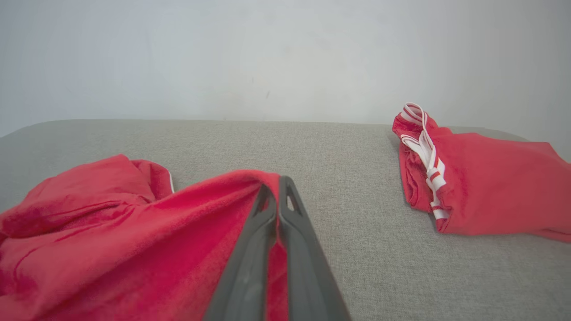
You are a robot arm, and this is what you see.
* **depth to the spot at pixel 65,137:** 13.6 inches.
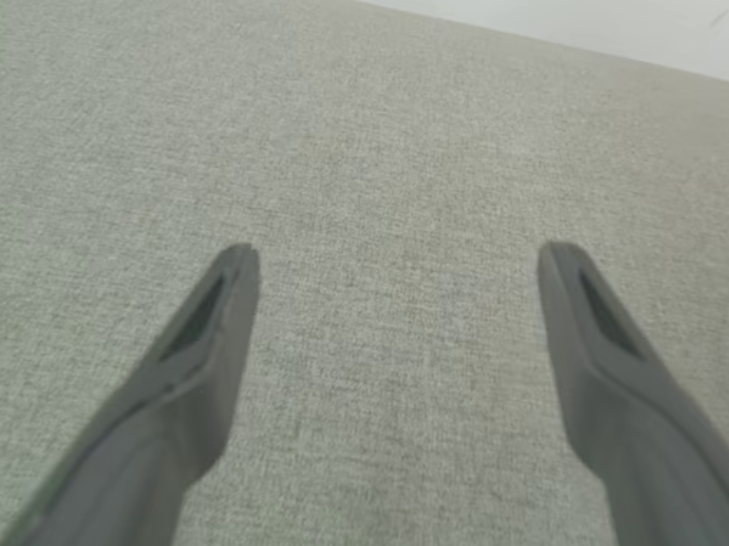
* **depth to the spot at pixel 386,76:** 13.1 inches.
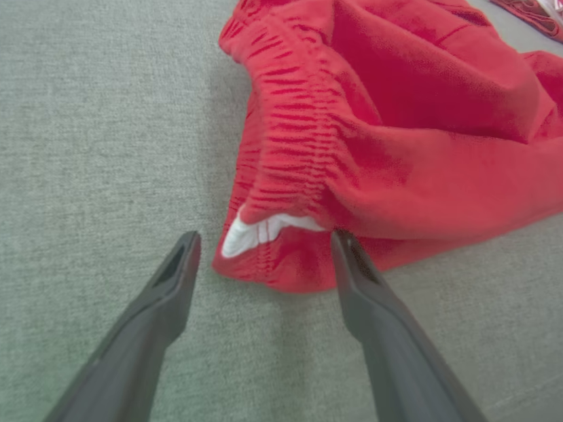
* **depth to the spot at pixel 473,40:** 5.8 inches.
